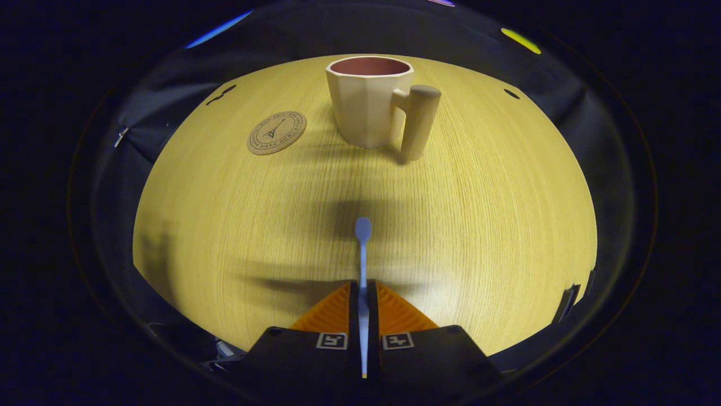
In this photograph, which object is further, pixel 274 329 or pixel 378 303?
pixel 378 303

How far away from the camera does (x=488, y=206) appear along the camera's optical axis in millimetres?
159

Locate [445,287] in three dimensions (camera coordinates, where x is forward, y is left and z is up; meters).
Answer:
(0.137, -0.078, -0.080)

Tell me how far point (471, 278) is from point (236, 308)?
246mm

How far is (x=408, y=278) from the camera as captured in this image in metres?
0.14

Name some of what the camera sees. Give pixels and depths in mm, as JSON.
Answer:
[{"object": "cup", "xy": [369, 104], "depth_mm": 125}]

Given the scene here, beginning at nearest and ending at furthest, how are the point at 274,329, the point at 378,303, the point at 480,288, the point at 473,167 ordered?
the point at 274,329 < the point at 378,303 < the point at 480,288 < the point at 473,167

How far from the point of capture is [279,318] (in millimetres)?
133

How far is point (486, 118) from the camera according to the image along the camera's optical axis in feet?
0.67

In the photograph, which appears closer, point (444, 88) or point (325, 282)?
point (325, 282)

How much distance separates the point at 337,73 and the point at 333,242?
0.16 m

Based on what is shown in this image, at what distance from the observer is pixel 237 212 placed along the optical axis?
172mm

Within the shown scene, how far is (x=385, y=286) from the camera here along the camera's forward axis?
142mm

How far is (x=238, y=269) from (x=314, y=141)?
0.604 ft

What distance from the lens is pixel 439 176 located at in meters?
0.17

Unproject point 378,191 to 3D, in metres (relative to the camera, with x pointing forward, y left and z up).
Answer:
(0.171, -0.018, 0.019)

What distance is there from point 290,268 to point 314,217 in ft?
0.19

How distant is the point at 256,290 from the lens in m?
0.14
